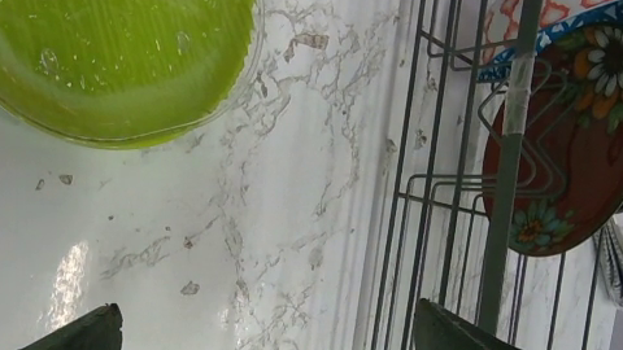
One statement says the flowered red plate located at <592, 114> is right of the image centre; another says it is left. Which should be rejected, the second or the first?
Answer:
the second
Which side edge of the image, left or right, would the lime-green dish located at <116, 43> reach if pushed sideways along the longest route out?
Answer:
right
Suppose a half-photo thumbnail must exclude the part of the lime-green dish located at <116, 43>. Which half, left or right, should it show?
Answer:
right
